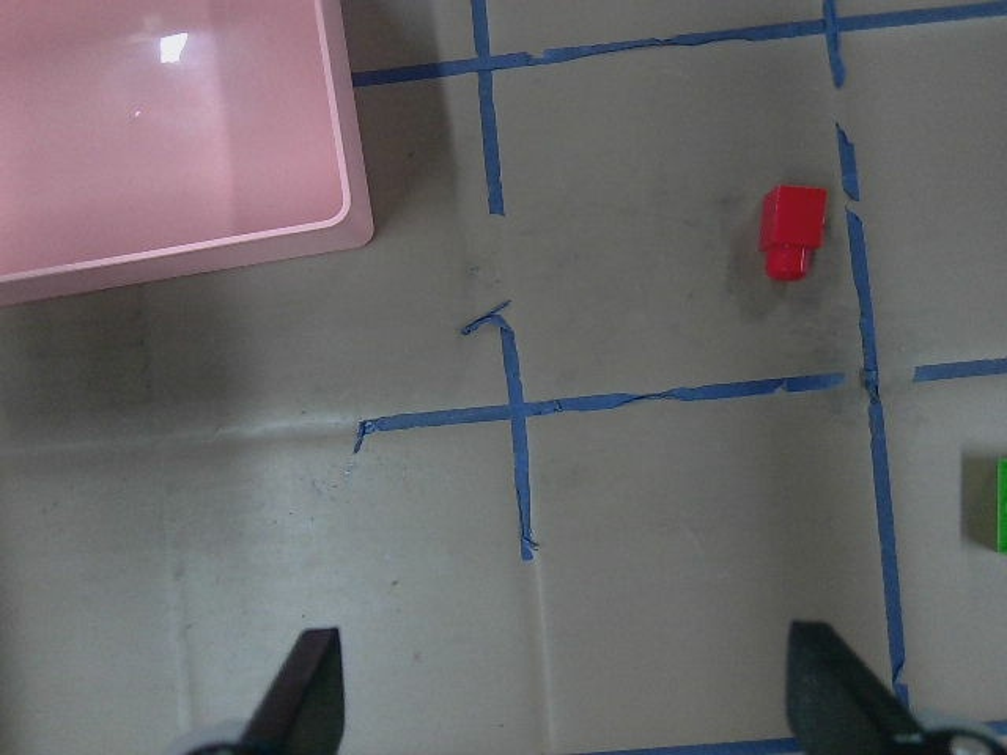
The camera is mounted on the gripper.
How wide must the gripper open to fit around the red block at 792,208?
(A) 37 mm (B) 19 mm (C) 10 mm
(A)
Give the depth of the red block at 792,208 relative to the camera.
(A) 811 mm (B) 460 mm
(B)
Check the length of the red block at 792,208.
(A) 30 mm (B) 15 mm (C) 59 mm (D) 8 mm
(C)
